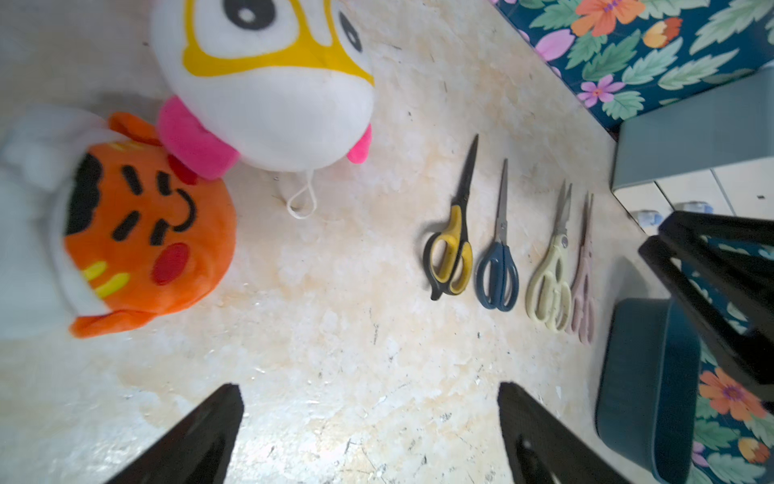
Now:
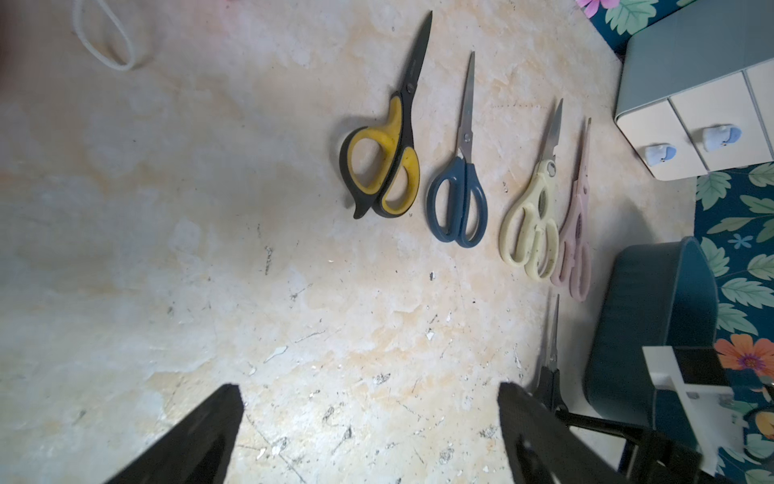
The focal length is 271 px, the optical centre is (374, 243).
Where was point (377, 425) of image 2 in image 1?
[443, 454]
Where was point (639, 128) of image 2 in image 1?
[632, 198]
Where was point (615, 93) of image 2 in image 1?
[612, 168]
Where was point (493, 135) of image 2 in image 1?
[520, 219]
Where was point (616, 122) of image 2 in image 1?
[613, 193]
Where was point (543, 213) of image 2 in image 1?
[559, 278]
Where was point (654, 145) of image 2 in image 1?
[644, 211]
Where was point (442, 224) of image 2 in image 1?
[486, 294]
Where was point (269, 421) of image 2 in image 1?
[375, 452]
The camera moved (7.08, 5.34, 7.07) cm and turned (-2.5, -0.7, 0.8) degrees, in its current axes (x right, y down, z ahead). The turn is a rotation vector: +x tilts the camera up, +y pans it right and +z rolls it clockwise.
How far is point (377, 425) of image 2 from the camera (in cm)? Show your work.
In image 1: (443, 454)
Lens distortion: small, but non-square pixels can throw off triangulation
Depth by eye ≈ 20.1 cm
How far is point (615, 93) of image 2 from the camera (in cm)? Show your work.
In image 1: (612, 168)
Lens distortion: small, but non-square pixels can throw off triangulation
Depth by eye ≈ 38.9 cm
